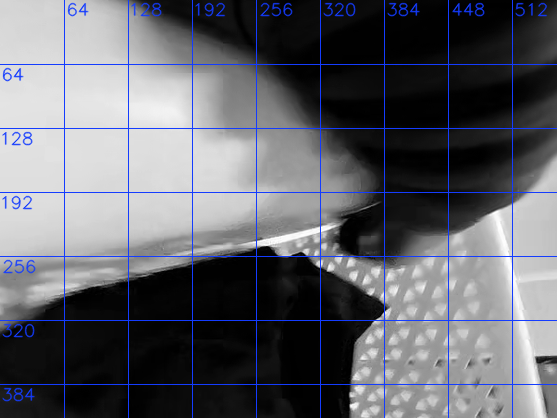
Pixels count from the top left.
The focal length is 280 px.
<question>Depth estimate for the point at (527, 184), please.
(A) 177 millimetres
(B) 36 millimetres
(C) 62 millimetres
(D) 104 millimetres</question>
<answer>(C)</answer>
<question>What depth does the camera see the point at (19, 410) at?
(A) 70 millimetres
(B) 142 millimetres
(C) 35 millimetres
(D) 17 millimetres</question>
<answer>(A)</answer>
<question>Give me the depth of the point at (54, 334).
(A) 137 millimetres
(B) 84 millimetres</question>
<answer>(B)</answer>
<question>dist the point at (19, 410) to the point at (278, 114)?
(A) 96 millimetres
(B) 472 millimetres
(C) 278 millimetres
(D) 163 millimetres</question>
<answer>(A)</answer>
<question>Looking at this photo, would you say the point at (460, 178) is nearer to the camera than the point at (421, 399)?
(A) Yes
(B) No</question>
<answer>(A)</answer>
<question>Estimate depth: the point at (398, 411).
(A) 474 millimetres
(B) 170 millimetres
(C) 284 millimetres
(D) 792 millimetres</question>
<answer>(B)</answer>
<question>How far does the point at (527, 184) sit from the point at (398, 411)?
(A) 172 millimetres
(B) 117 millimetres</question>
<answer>(A)</answer>
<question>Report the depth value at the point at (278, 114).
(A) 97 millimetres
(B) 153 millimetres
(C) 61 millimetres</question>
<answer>(C)</answer>
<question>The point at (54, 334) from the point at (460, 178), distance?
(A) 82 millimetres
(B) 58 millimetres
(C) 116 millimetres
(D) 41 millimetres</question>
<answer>(C)</answer>
